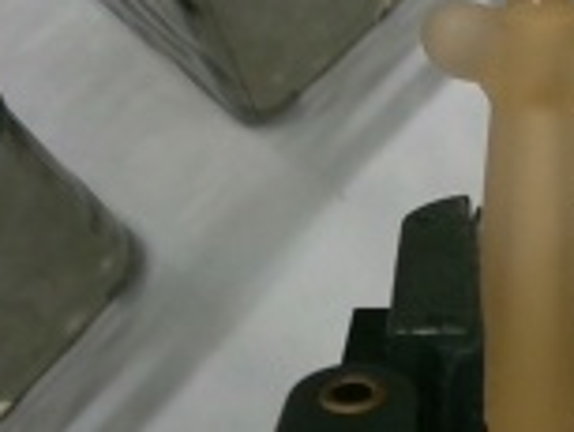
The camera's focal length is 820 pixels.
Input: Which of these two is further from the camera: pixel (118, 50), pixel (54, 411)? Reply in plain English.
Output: Probably pixel (118, 50).
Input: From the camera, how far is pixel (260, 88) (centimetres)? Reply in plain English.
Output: The depth is 19.7 cm.
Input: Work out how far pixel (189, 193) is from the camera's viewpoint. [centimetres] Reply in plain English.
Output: Its depth is about 20.9 cm.
